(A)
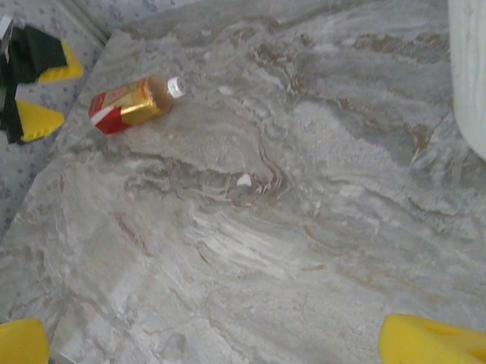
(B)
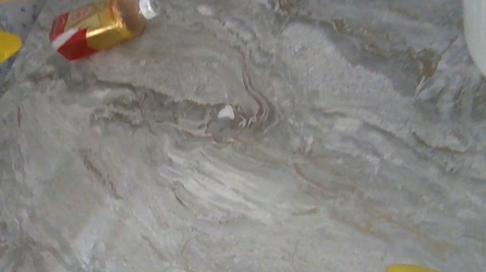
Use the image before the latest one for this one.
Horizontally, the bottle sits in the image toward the left.
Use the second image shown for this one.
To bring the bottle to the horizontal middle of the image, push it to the right.
